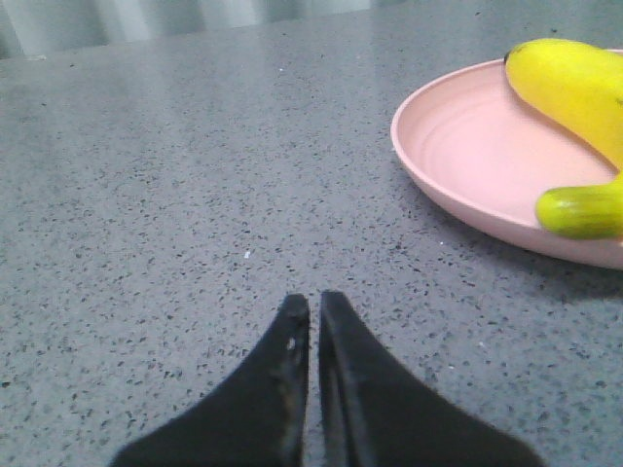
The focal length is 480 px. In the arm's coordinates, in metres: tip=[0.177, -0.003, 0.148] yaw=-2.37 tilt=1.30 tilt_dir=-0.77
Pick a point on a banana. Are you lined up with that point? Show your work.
Banana: at (574, 88)
Going straight down, the gripper lands at: (320, 446)
Gap right in the image: about 0.129 m
Gap up in the image: about 0.154 m
Image right, in the arm's axes = (cos(yaw), sin(yaw)) = (cos(-2.37), sin(-2.37)) = (-0.717, -0.697)
Image up, in the arm's axes = (-sin(yaw), cos(yaw)) = (0.697, -0.717)
Move = gap right * image right + gap up * image up = 0.129 * (-0.717, -0.697) + 0.154 * (0.697, -0.717) = (0.015, -0.200) m
Target = tip + move = (0.177, -0.003) + (0.015, -0.200) = (0.192, -0.203) m
Distance to move = sqrt(0.015^2 + (-0.200)^2) = 0.201 m
Lined up (within 0.02 m)? 0.201 >= 0.02, so no
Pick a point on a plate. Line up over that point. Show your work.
Plate: at (467, 157)
Going straight down, the gripper lands at: (320, 446)
Gap right in the image: about 0.082 m
Gap up in the image: about 0.156 m
Image right, in the arm's axes = (cos(yaw), sin(yaw)) = (cos(-2.37), sin(-2.37)) = (-0.717, -0.697)
Image up, in the arm's axes = (-sin(yaw), cos(yaw)) = (0.697, -0.717)
Move = gap right * image right + gap up * image up = 0.082 * (-0.717, -0.697) + 0.156 * (0.697, -0.717) = (0.050, -0.169) m
Target = tip + move = (0.177, -0.003) + (0.050, -0.169) = (0.227, -0.172) m
Distance to move = sqrt(0.050^2 + (-0.169)^2) = 0.176 m
Lined up already (within 0.02 m)? 0.176 >= 0.02, so no
